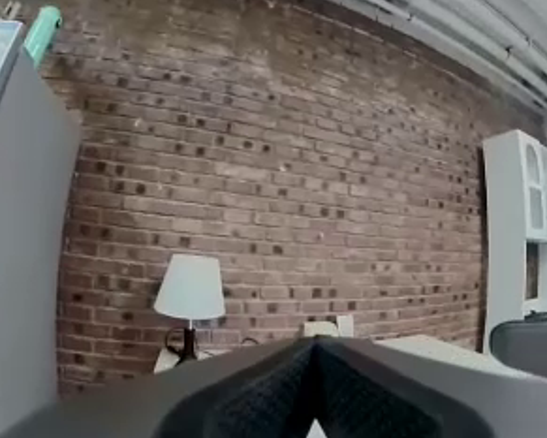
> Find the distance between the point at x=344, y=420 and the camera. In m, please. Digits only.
0.086
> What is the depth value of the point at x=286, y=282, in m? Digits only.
1.077
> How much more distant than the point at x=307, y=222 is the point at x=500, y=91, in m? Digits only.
0.513
